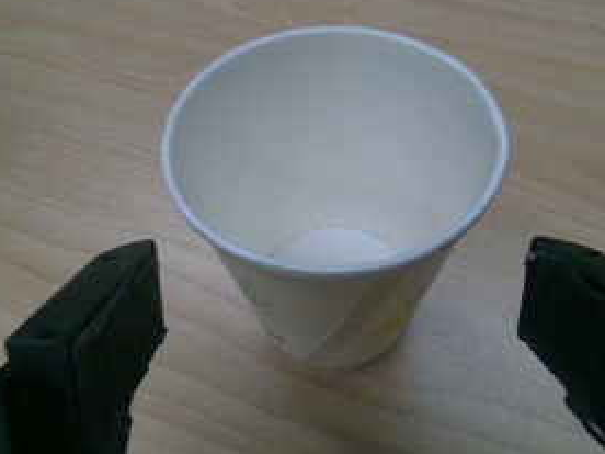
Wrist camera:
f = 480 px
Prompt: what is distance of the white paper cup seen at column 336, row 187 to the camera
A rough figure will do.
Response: The white paper cup seen at column 336, row 187 has a depth from the camera of 16 centimetres.

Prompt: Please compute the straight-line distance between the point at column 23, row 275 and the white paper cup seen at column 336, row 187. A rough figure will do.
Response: Going straight from the point at column 23, row 275 to the white paper cup seen at column 336, row 187 covers 13 centimetres.

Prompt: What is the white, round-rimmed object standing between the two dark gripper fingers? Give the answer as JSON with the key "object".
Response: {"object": "paper cup"}

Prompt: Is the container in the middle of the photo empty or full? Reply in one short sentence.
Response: It is empty.

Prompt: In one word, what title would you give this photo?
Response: Cup

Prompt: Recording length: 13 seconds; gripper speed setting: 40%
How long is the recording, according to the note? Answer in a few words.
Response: 13 seconds

